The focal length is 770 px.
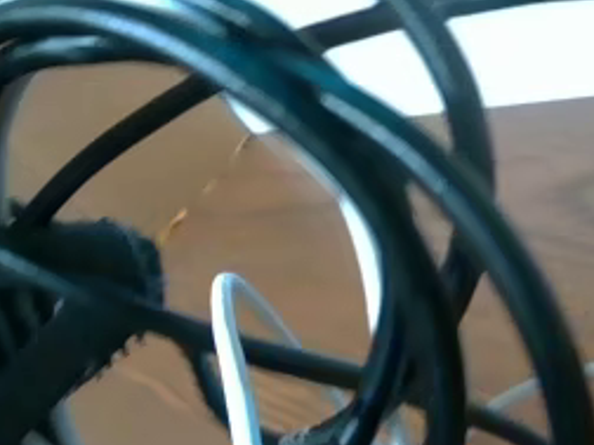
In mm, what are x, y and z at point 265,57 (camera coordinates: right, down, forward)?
(-4, -18, 86)

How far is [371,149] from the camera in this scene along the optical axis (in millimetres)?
89

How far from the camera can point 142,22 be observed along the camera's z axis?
8.8cm

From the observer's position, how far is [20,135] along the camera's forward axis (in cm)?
83.1

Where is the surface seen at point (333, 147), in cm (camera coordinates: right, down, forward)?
(0.4, -0.8, 8.7)

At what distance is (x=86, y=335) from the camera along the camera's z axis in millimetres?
116

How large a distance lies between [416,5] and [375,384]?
1.97 inches

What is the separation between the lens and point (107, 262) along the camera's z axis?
0.120m

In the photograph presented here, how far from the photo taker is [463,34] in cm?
62.9

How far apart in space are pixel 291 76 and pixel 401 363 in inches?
1.68

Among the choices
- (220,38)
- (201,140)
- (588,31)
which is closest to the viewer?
(220,38)

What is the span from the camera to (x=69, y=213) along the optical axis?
0.866 m

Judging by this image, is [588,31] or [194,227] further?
[194,227]

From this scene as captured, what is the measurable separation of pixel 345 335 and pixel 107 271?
0.464 metres

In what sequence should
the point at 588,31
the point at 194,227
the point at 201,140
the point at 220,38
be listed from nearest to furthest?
the point at 220,38, the point at 588,31, the point at 194,227, the point at 201,140

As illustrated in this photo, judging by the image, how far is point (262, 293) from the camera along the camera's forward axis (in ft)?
2.263

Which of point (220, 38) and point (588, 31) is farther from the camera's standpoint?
point (588, 31)

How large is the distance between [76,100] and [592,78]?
0.545 meters

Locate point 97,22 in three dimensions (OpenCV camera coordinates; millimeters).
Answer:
(-24, -24, 91)

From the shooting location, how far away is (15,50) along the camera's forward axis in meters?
0.102

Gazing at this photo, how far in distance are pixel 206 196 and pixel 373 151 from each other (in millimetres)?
854
